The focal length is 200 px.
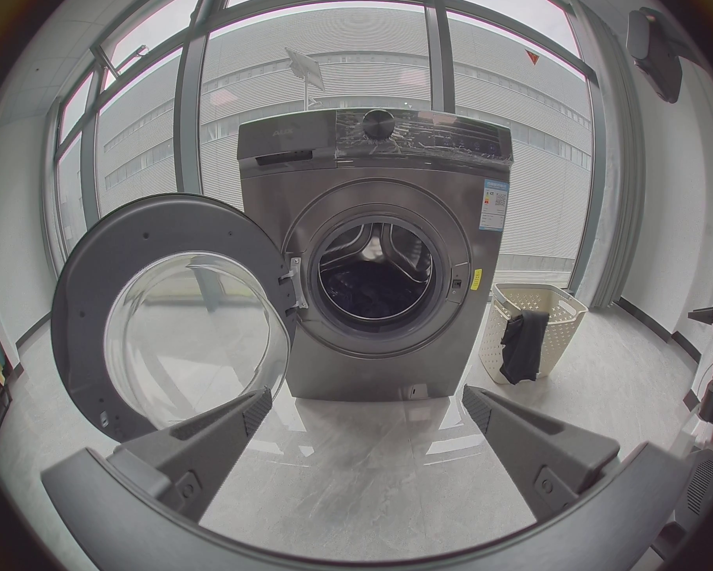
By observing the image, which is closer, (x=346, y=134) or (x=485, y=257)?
(x=346, y=134)

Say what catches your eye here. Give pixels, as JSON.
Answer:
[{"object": "machine", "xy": [379, 255]}]

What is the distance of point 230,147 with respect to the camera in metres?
0.957

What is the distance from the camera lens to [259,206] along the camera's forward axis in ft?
1.297

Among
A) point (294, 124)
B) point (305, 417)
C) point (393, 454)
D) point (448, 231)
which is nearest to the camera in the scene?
point (294, 124)

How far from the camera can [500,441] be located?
0.058 meters

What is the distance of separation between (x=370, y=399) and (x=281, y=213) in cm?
62.4

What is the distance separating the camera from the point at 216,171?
100.9 cm

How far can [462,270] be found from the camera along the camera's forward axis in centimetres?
44.2

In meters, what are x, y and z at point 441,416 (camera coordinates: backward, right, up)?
(-0.582, 0.285, -0.445)

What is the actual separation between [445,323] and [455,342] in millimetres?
80

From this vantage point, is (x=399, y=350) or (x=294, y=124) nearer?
(x=294, y=124)

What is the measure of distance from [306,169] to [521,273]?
1613 mm

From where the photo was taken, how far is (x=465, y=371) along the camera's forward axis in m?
0.751

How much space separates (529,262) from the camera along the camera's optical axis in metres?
1.226

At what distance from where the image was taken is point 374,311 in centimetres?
62.0

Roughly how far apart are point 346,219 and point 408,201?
13.1cm

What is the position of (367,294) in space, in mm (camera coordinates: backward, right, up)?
(-618, 34, -26)
